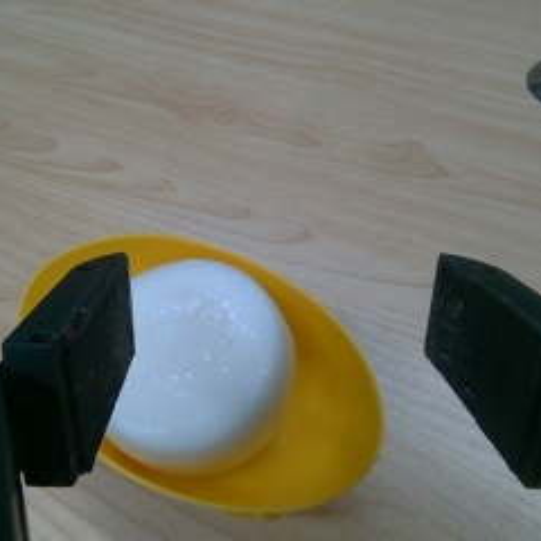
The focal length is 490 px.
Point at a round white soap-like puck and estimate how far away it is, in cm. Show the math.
Location: (199, 406)
Opposite edges: (190, 472), (223, 265)
Apparent size = √((223 - 190)² + (472 - 265)²) = 210 px
Real size ≈ 6.2 cm
Depth = focal length × real size / apparent size = 490 × 6.2 / 210 = 14.5 cm
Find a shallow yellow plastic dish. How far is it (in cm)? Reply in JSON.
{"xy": [318, 456], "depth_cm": 14.1}
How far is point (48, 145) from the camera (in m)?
0.292
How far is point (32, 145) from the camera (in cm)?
29.4
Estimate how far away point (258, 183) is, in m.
0.257
